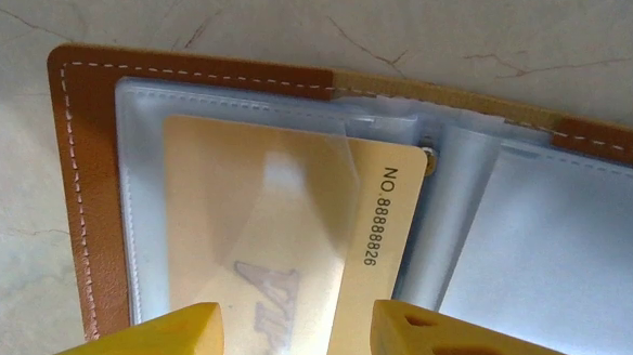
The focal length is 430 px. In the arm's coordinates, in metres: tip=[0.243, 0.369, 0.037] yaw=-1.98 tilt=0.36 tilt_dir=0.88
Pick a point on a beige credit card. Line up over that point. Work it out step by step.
Beige credit card: at (272, 250)
Spot straight below the gripper: (308, 298)
Offset right in the image ≈ -0.008 m
Offset up in the image ≈ 0.013 m
Image right, in the arm's axes = (cos(yaw), sin(yaw)) = (cos(-1.98), sin(-1.98)) = (-0.398, -0.917)
Image up, in the arm's axes = (-sin(yaw), cos(yaw)) = (0.917, -0.398)
Move = offset right × image right + offset up × image up = -0.008 × (-0.398, -0.917) + 0.013 × (0.917, -0.398) = (0.015, 0.002) m
New position = tip + move = (0.243, 0.369) + (0.015, 0.002) = (0.258, 0.371) m
Length of the move = √(0.015² + 0.002²) = 0.015 m
Lined up before moving (within 0.02 m)? 0.015 < 0.02, so yes
